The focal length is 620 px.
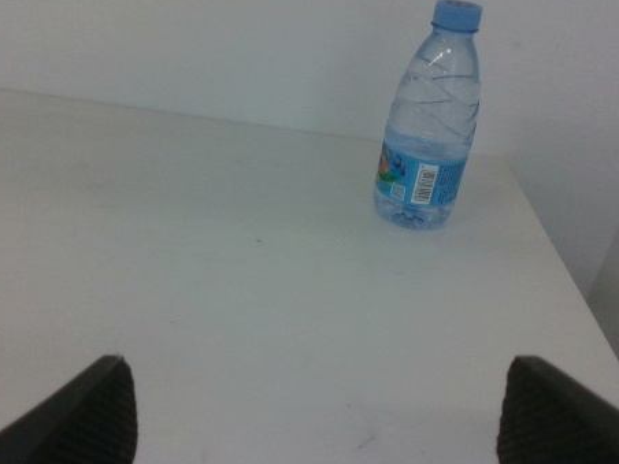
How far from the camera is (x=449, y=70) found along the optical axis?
1.433 feet

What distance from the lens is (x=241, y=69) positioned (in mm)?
603

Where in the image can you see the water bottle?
(430, 122)

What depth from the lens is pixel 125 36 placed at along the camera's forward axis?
0.588m

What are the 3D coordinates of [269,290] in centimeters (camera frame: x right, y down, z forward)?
(-2.6, 3.8, 39.7)

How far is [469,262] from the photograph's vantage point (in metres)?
0.463

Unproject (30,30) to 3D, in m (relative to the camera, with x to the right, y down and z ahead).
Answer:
(-0.266, -0.192, 0.587)

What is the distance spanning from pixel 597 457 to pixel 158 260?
1.151 ft

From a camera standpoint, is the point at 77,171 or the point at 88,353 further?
the point at 77,171

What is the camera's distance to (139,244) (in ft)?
1.379

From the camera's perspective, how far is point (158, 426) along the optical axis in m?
0.294

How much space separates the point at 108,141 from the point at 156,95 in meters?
0.094

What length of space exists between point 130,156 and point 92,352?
0.787 ft

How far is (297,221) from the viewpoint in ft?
1.571

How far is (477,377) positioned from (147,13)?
438mm

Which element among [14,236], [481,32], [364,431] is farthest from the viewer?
[481,32]

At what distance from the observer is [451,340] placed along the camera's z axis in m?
0.381

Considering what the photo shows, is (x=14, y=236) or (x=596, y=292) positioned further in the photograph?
(x=596, y=292)
